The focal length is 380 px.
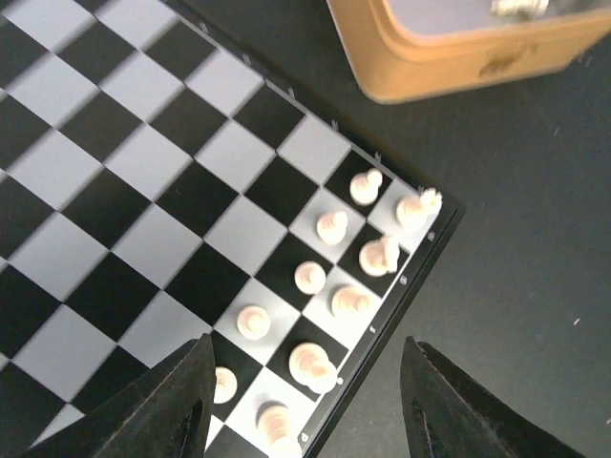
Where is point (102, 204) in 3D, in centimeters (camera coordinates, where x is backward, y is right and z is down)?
(-18.7, -10.3, -1.3)

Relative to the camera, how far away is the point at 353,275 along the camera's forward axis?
20.2cm

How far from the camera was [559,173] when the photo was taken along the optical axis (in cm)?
25.9

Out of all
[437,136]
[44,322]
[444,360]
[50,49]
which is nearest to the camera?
[444,360]

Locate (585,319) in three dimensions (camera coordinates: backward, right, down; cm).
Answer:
(-23.9, 18.0, 5.7)

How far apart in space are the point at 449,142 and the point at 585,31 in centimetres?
10.6

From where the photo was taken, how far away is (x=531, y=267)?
0.786 ft

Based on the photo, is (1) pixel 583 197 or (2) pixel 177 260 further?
(1) pixel 583 197

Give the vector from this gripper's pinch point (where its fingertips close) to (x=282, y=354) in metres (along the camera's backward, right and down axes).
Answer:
(-0.091, -0.013, 0.028)

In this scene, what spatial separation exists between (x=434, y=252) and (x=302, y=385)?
0.338 feet

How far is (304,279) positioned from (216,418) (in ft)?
0.255

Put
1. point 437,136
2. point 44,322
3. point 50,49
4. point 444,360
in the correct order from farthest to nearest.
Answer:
1. point 437,136
2. point 50,49
3. point 44,322
4. point 444,360

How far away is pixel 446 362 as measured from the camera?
7.7cm

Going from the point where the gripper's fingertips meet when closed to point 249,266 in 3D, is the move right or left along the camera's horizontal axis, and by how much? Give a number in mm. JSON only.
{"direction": "left", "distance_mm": 30}

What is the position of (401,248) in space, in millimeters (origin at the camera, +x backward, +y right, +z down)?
(-210, 53, 10)

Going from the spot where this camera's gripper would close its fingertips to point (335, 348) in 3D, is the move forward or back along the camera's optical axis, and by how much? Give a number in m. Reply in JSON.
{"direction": "forward", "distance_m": 0.096}

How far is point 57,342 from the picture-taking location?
171 mm

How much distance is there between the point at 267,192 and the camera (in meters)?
0.203

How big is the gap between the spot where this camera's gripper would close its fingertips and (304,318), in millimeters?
97

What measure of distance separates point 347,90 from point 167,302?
0.556 feet

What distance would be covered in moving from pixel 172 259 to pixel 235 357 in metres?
0.058

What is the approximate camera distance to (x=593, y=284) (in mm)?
245

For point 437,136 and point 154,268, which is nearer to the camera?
point 154,268

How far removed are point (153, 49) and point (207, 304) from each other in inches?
5.77

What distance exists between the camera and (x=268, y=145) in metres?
0.209

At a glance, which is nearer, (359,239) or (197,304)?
(197,304)

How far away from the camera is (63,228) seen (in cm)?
18.1
